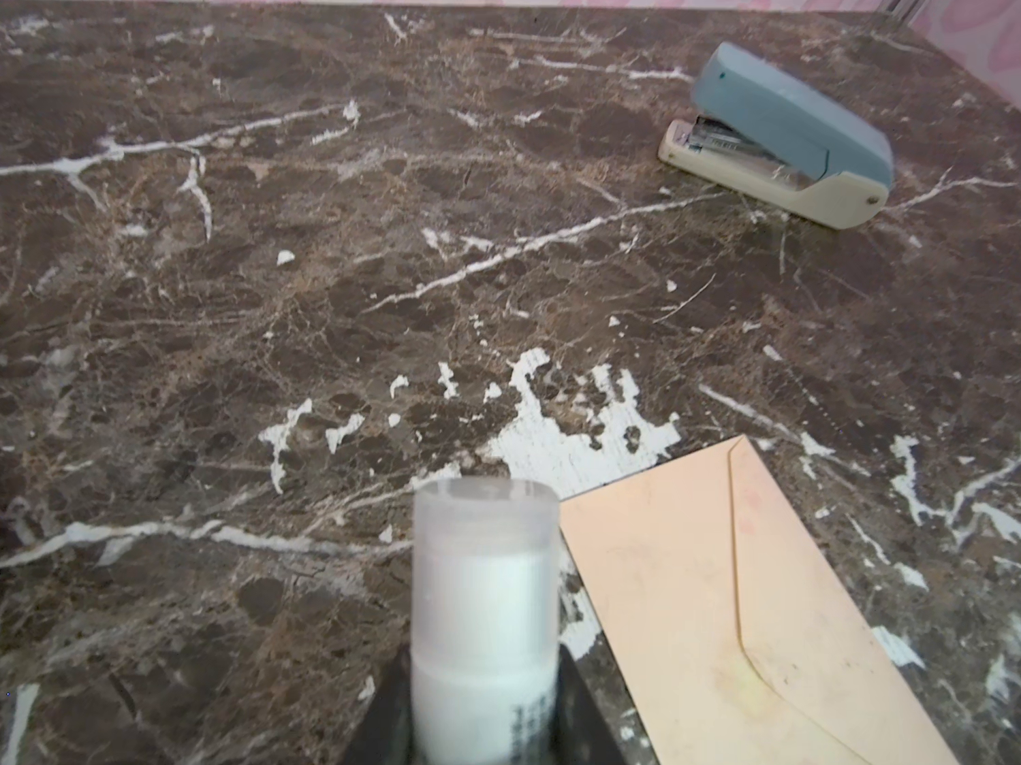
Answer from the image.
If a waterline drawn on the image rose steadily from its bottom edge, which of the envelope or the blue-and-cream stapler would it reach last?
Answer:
the blue-and-cream stapler
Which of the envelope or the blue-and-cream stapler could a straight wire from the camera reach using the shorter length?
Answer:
the envelope
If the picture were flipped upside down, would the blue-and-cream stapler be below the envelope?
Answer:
yes
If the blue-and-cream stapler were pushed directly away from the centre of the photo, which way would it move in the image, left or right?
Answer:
right
